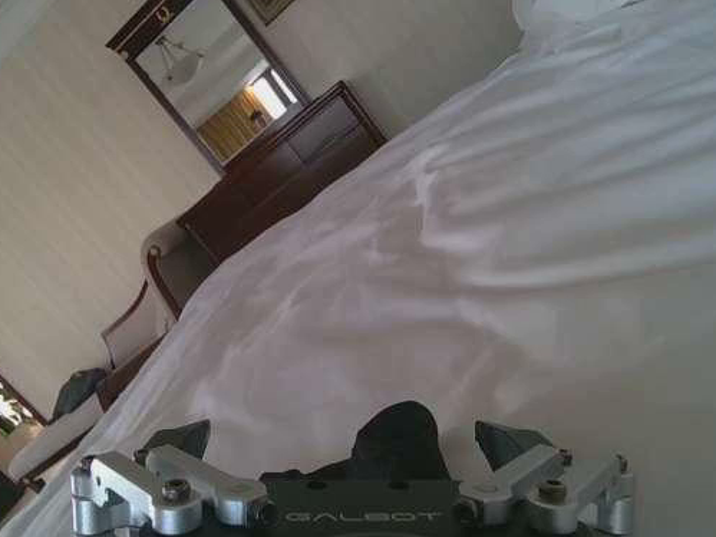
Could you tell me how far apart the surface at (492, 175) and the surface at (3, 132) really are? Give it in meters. Approx. 3.823m
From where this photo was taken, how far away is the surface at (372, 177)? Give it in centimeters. Approx. 102.5cm
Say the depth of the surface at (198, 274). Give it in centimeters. Approx. 320.2cm
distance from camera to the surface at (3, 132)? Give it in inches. Approx. 134.9in
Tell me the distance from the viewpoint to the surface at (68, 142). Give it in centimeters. Approx. 342.8cm
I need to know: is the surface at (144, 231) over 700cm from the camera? No
